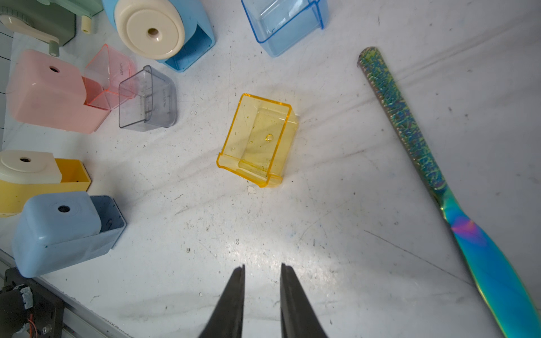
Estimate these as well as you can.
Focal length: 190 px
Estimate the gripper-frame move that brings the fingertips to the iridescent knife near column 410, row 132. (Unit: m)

0.099 m to the right, 0.051 m up, 0.064 m forward

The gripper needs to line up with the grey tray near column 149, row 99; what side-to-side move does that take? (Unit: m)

0.123 m to the left

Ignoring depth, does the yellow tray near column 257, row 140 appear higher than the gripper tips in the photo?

Yes

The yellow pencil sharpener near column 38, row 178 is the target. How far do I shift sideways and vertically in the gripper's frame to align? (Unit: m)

0.267 m to the left, 0.021 m down

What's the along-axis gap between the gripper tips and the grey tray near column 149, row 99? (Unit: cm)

Roughly 14.8 cm

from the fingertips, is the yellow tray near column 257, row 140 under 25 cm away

Yes

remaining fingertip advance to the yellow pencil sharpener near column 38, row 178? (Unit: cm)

Roughly 13.0 cm

